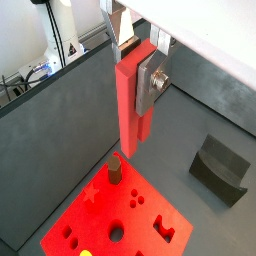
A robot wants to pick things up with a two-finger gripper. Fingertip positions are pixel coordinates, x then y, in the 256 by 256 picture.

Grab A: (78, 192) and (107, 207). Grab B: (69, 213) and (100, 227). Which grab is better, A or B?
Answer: A

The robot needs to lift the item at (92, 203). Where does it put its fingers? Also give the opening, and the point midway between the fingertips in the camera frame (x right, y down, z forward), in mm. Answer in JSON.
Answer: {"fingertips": [[80, 209], [105, 191]], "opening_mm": 58, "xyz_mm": [-69, 118, 343]}

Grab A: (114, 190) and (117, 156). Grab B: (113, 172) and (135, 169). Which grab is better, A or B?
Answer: A

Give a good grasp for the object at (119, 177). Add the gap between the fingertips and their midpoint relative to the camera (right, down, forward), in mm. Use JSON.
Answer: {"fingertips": [[103, 174], [125, 169]], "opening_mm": 53, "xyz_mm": [-24, 78, 377]}

